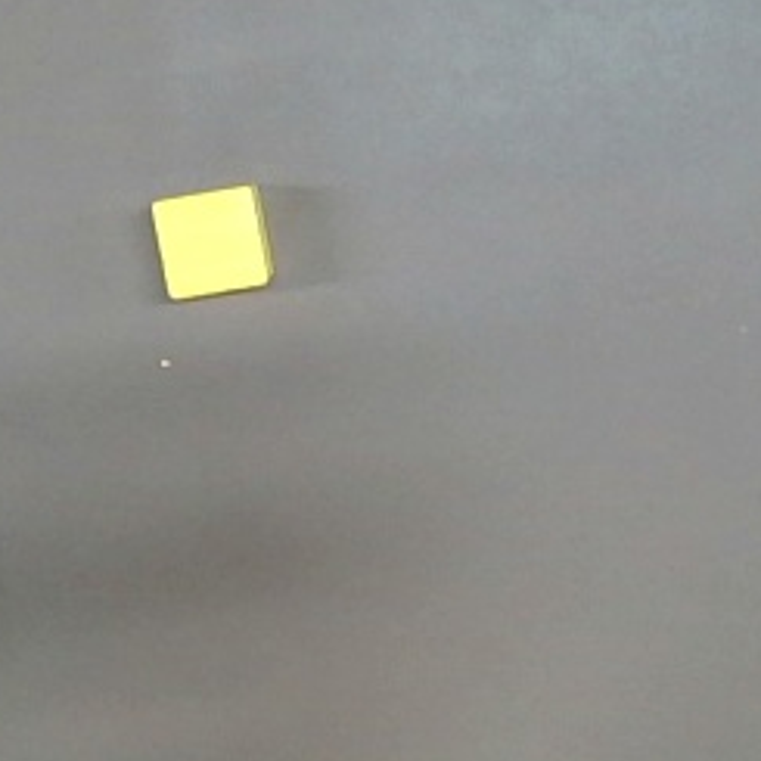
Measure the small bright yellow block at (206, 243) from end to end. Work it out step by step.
Physical span ≈ 5.3 cm
Opposite edges: (159, 252), (266, 233)
Span in pixels = √((266 - 159)² + (252 - 233)²) = 109 px
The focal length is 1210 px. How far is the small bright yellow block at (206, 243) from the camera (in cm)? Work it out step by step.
Distance from the camera = focal length · physical span / span in pixels = 1210 · 5.3 / 109 = 58.8 cm
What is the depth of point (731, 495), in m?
0.667
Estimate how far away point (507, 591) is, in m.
0.675
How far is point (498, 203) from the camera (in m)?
0.639
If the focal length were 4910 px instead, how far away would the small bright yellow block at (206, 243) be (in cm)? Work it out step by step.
Distance from the camera = focal length · physical span / span in pixels = 4910 · 5.3 / 109 = 238.7 cm
